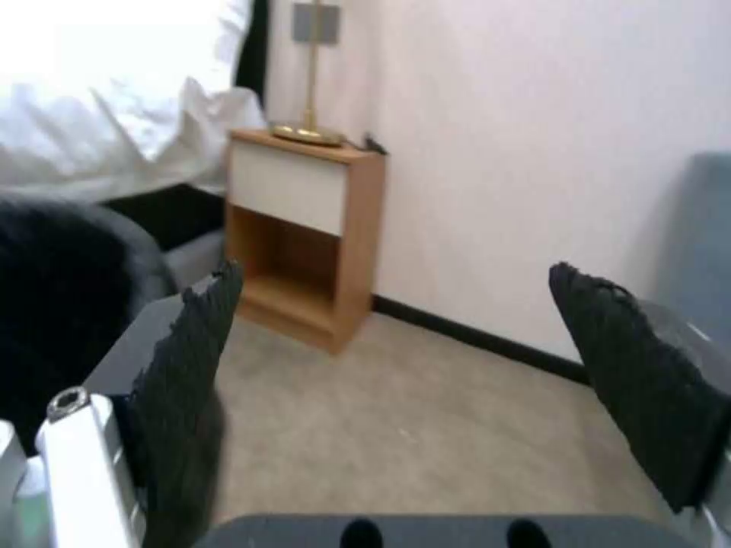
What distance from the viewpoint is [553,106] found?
3.475ft

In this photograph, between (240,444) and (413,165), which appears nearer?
(240,444)

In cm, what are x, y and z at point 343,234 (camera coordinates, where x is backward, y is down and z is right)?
(-101.1, -8.5, -6.0)

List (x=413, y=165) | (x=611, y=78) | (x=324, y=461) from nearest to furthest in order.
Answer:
1. (x=324, y=461)
2. (x=611, y=78)
3. (x=413, y=165)

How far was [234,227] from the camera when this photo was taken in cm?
114.7

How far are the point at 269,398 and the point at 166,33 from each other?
0.84 meters

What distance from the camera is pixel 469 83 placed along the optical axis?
113.2cm

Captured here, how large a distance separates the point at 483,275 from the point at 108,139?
1.04 metres

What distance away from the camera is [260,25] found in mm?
1289

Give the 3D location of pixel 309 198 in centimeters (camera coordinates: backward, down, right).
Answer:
(-101.1, -15.8, -15.3)

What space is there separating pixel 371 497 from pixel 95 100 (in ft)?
2.64

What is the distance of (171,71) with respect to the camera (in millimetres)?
802

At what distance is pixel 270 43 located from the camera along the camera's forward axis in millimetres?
1330

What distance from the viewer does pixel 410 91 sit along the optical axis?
1.20 metres

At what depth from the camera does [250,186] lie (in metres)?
1.07

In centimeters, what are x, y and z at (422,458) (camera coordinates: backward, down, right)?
(-81.1, 30.2, 12.5)

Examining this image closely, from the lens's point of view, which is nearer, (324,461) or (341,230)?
(324,461)

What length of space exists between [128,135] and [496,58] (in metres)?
0.98

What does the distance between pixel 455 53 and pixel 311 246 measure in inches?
27.15

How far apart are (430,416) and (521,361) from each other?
44.9 cm

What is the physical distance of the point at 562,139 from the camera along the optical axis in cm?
106.6

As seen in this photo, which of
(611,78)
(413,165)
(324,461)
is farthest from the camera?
(413,165)

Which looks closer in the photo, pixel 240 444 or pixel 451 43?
pixel 240 444
